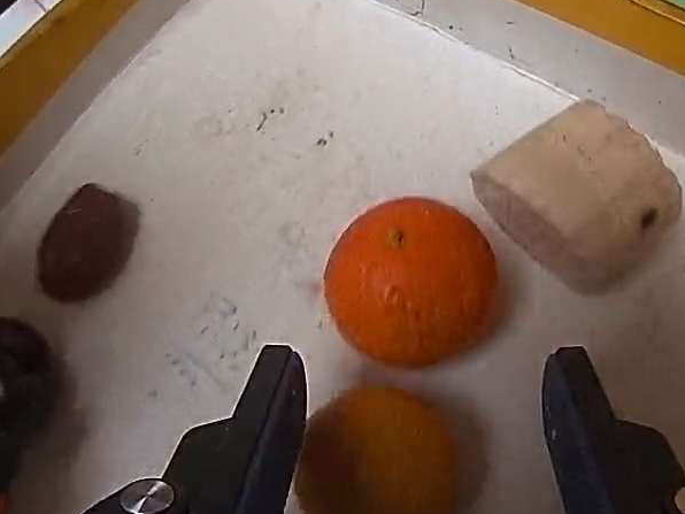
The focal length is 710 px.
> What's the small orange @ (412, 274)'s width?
approx. 34mm
